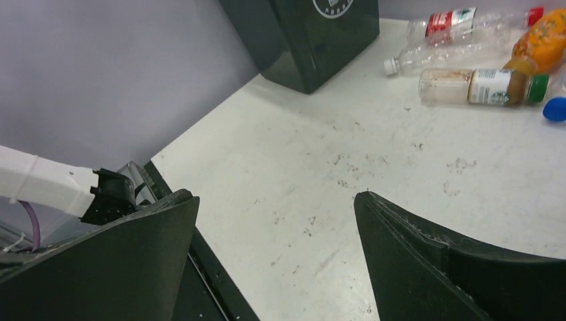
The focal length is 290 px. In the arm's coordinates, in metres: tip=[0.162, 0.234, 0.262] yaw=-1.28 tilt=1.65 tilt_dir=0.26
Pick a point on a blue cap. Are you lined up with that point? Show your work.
Blue cap: at (554, 108)
Where the gripper would land if lowered straight down: below the image
Gap right in the image ≈ 0.307 m
Gap up in the image ≈ 0.224 m
Image right, in the arm's axes = (cos(yaw), sin(yaw)) = (cos(-1.28), sin(-1.28)) = (0.287, -0.958)
Image up, in the arm's axes = (-sin(yaw), cos(yaw)) = (0.958, 0.287)
Move = gap right × image right + gap up × image up = 0.307 × (0.287, -0.958) + 0.224 × (0.958, 0.287) = (0.303, -0.230) m
Target = tip + move = (0.162, 0.234) + (0.303, -0.230) = (0.465, 0.004) m
Distance to move = √(0.303² + (-0.230)²) = 0.380 m
Lined up (within 0.02 m)? 0.380 ≥ 0.02, so no
